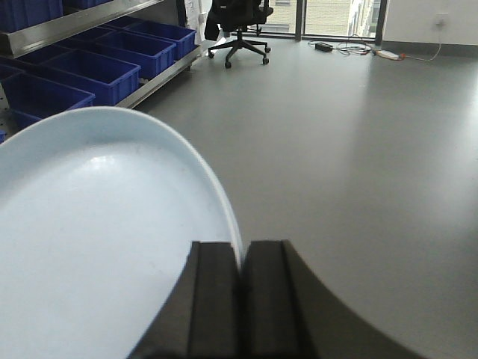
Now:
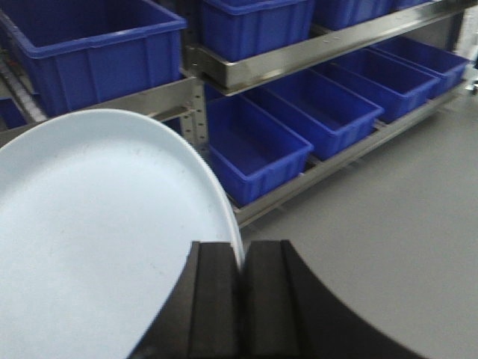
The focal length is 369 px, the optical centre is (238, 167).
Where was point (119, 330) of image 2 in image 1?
[3, 335]
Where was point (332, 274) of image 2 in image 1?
hidden
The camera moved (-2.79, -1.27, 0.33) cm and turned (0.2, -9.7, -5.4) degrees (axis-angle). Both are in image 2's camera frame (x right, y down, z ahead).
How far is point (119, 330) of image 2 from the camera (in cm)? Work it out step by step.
Match in image 1: (3, 335)
Lens distortion: small
Corrected for the turn = (3, 335) rotated by (-0.2, 9.7, 5.4) degrees = (70, 304)
Disparity in x = 70 - 119 = -49 px
Pixels from centre = 70 - 238 = -168 px
Depth = (focal length * move right - pixels from centre * move ahead) / disparity = (369 * (-2.79) - (-168) * 0.33) / (-49) = (-1029.51 - (-55.44)) / (-49) = -974.07 / (-49) = 19.9 cm
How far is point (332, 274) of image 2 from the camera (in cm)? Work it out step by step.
Match in image 1: hidden, so can't triangulate
Estimated depth: about 141.3 cm
